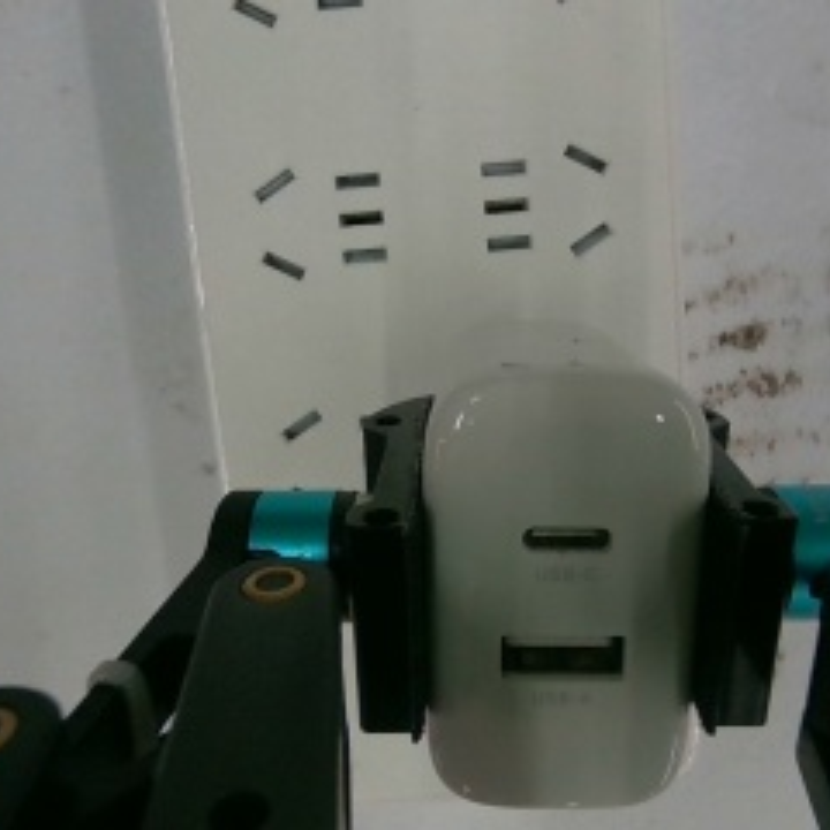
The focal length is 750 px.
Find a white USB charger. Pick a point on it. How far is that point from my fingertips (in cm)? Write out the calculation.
Where the fingertips would meet: at (518, 458), depth ≈ 11.2 cm
White USB charger: at (558, 606), depth ≈ 8.4 cm
Ahead = object depth − fingertip depth = 8.4 − 11.2 = -2.8 cm
Right of the fingertips ≈ 0.2 cm
Down from the fingertips ≈ 1.5 cm
Distance = √(ahead² + right² + down²) = √((-2.8)² + 0.2² + 1.5²) = 3.2 cm
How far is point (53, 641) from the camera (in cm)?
17.1
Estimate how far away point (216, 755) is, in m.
0.05
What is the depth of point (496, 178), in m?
0.13
